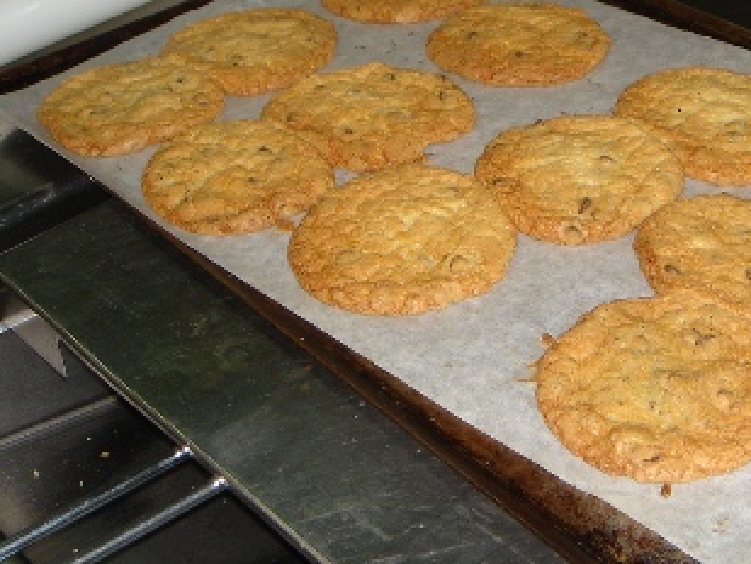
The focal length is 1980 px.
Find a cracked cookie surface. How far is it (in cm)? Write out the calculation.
Pixel: (402, 241)
Opposite edges: (288, 256), (514, 229)
Apparent size = sqrt((514 - 288)^2 + (256 - 229)^2) = 228 px
Physical size ≈ 9.2 cm
Distance = focal length * physical size / apparent size = 1980 * 9.2 / 228 = 79.9 cm
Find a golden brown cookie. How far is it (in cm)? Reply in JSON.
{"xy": [664, 387], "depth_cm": 73.4}
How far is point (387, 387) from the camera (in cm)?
73.1
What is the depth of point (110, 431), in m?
0.842
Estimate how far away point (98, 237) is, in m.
0.808
